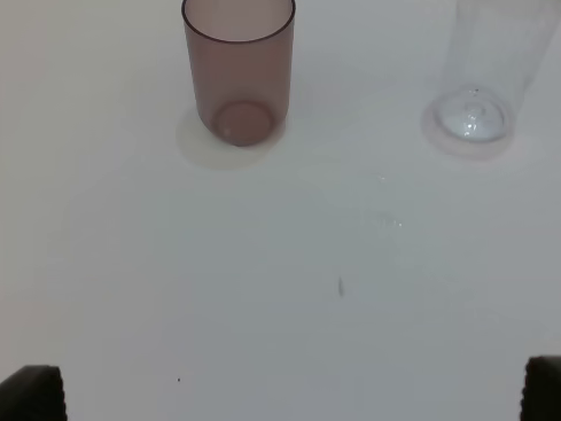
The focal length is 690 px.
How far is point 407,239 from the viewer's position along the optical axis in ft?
1.366

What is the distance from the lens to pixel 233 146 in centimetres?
46.0

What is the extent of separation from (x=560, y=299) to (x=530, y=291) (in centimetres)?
1.6

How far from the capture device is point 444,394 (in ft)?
1.168

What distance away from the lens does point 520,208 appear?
1.422 ft

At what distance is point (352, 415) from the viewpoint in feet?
1.140

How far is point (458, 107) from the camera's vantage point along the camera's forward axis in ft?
1.480

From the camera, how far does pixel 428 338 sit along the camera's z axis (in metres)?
0.375

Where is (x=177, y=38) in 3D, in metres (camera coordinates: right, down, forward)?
(-0.078, -0.130, 0.528)

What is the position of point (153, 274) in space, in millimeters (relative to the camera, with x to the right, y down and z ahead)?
(-73, 37, 396)

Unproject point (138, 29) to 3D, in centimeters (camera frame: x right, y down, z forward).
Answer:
(-10.9, -13.8, 53.4)

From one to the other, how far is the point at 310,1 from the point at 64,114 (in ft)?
0.711

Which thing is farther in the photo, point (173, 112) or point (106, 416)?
point (173, 112)

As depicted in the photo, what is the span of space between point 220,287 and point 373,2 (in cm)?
29.1

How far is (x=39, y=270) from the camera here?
0.396 metres

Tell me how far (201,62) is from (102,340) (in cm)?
16.5

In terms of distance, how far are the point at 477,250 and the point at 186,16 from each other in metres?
0.217

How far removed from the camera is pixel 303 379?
14.13 inches

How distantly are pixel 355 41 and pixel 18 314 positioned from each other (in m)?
0.311
